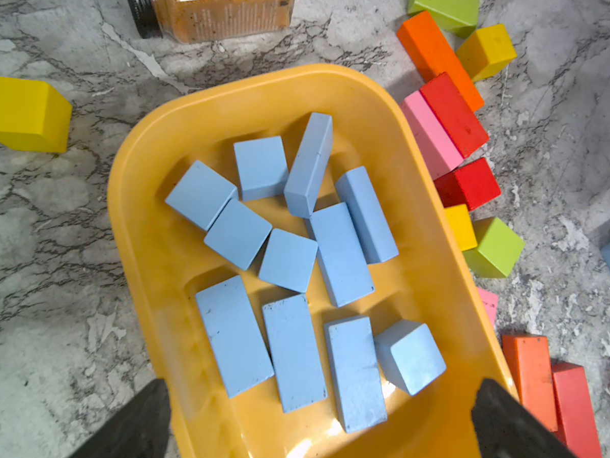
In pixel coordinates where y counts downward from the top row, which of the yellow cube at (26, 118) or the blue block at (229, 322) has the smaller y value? the yellow cube
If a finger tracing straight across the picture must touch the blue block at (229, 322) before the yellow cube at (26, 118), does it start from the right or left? right
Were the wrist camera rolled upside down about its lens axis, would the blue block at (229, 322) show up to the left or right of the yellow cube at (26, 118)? left
